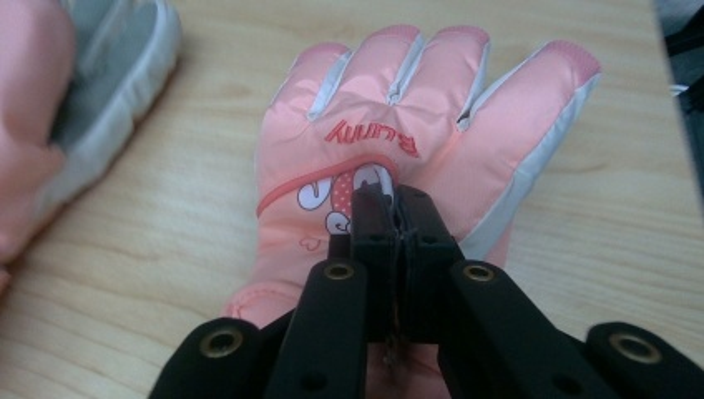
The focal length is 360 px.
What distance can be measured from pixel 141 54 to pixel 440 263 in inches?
6.45

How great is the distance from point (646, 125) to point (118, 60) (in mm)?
260

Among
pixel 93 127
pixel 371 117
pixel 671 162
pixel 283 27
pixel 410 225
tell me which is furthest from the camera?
pixel 283 27

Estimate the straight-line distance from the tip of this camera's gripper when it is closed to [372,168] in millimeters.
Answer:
23

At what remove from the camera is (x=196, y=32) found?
211 millimetres

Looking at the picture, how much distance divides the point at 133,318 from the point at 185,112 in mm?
101

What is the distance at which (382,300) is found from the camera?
0.263ft

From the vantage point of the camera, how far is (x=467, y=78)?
0.449 ft

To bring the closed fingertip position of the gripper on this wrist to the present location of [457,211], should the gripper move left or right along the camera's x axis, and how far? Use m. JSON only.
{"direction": "right", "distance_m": 0.026}

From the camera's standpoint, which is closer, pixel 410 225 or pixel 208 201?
pixel 410 225

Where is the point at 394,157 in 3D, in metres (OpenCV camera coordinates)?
(0.015, -0.015, 0.124)

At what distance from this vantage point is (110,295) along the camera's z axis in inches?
5.46

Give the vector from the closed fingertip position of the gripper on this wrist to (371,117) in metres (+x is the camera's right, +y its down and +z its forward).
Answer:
(-0.002, -0.038, 0.016)

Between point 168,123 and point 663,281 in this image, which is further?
point 168,123

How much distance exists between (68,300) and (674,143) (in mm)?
284

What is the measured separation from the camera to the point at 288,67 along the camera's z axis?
199 mm

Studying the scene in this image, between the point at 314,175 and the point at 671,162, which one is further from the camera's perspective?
the point at 671,162

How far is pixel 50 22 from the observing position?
0.450 ft

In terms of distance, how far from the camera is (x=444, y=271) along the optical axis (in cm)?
7.7

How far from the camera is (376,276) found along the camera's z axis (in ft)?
0.261

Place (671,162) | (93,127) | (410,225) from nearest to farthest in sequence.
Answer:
(410,225)
(93,127)
(671,162)

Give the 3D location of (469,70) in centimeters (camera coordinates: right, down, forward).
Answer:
(4.6, -5.0, 13.9)

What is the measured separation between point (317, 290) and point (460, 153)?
7.8cm

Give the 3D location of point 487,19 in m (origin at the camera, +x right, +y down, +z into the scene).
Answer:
(0.085, -0.113, 0.223)

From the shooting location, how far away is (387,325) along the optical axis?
0.082m

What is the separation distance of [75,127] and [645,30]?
0.314 m

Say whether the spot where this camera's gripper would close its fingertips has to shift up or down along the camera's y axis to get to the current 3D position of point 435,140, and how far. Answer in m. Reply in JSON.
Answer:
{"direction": "up", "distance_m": 0.029}
